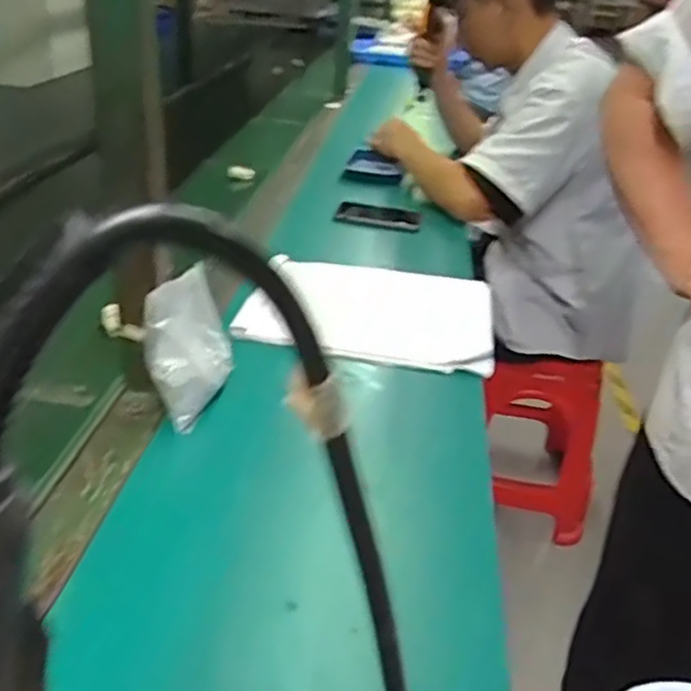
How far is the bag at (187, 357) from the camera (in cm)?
67.8
